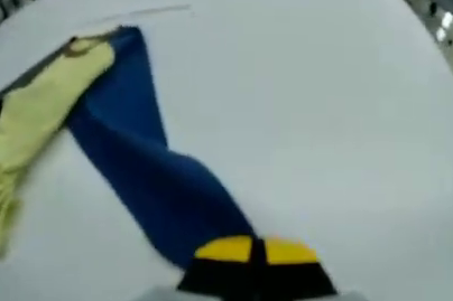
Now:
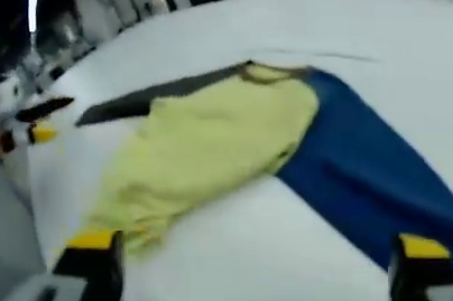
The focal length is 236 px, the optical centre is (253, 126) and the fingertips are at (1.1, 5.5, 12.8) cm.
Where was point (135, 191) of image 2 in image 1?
out of view
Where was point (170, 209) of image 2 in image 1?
[11, 180]
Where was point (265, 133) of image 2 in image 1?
[62, 98]
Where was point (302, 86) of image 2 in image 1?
[106, 48]
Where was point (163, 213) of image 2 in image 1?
[8, 184]
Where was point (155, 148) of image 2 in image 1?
[2, 138]
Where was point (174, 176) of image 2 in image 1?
[10, 154]
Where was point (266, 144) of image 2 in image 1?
[60, 107]
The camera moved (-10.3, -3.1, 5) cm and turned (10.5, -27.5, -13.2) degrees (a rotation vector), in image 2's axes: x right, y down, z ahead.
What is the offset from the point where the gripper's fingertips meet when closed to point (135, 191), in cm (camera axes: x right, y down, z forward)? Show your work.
In image 1: out of view, so can't triangulate
Depth ≈ 22.8 cm
Right of the camera ≈ -12.8 cm
Down from the camera ≈ 7.1 cm
From the fingertips = (right, down, depth) - fingertips = (-12.8, 7.1, 22.8) - (1.1, 5.5, 12.8) = (-13.9, 1.6, 10.0) cm
Between the fingers? no
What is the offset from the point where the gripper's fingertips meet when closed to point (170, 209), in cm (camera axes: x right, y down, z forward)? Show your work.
In image 1: (11, 180)
Lens distortion: too large to triangulate
Depth ≈ 22.0 cm
Right of the camera ≈ -8.4 cm
Down from the camera ≈ 8.5 cm
From the fingertips = (right, down, depth) - fingertips = (-8.4, 8.5, 22.0) - (1.1, 5.5, 12.8) = (-9.5, 3.0, 9.2) cm
Between the fingers? no
